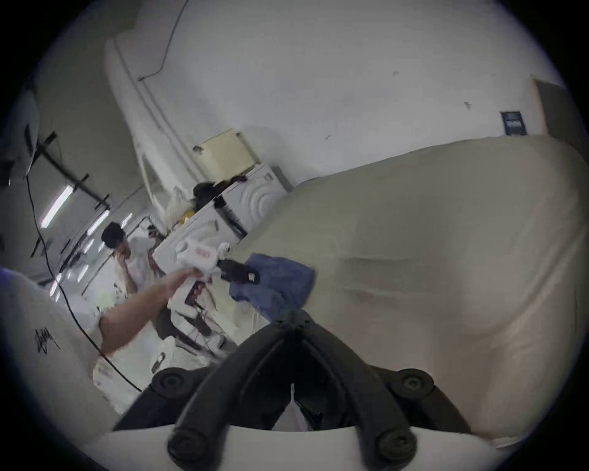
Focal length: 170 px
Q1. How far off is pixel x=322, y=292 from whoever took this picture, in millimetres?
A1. approx. 409 millimetres

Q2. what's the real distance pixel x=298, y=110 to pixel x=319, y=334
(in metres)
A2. approx. 1.409 metres

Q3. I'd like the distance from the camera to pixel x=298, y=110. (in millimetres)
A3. approx. 1085 millimetres

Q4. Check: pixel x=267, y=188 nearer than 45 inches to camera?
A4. no

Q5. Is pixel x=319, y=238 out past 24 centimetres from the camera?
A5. yes

